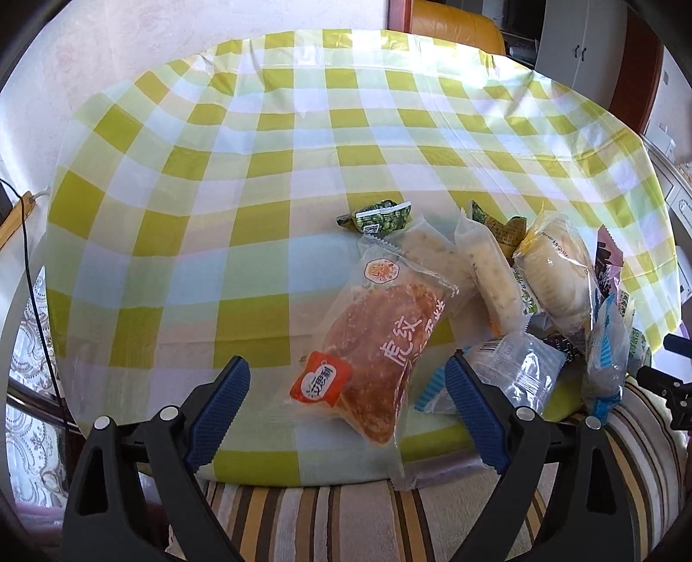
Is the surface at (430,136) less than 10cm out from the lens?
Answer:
Nope.
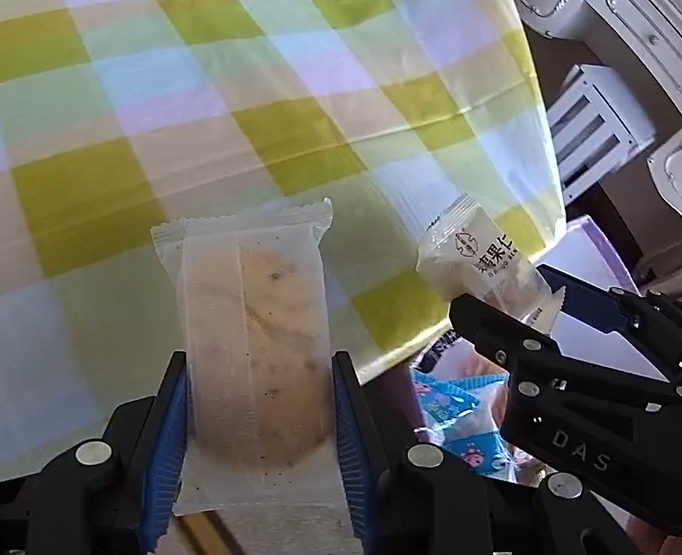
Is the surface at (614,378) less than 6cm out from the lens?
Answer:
Nope.
